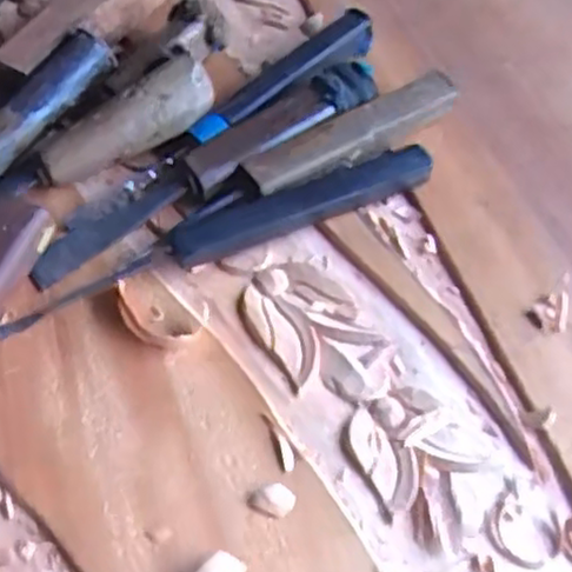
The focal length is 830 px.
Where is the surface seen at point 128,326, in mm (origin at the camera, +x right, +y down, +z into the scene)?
(-78, 20, 410)

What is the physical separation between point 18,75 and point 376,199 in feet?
0.72

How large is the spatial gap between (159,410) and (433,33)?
306mm

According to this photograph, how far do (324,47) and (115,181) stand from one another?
154 millimetres

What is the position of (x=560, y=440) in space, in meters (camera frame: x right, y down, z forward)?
(0.123, 0.069, 0.392)

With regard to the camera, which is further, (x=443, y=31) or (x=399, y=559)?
(x=443, y=31)

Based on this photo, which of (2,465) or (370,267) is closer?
(2,465)

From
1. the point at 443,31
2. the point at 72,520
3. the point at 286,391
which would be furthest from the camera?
the point at 443,31

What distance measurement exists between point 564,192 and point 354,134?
11.6 cm

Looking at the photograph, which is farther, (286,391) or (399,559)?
(286,391)

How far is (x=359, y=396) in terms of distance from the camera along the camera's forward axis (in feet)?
1.32

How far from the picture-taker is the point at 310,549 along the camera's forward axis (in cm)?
36.0

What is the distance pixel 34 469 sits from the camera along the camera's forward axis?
369mm

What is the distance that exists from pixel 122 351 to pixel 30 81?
0.17 metres

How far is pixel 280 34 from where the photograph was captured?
549 mm

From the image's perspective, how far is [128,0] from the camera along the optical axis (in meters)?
0.51

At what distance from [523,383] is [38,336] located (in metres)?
0.24

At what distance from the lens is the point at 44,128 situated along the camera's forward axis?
462 mm

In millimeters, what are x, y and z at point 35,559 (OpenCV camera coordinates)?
(-107, 116, 353)

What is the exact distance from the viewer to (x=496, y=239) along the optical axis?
1.454ft

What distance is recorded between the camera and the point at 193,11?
488mm

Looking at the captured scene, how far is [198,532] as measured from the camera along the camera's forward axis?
36.1 cm

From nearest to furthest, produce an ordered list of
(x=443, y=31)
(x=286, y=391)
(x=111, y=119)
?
(x=286, y=391) < (x=111, y=119) < (x=443, y=31)
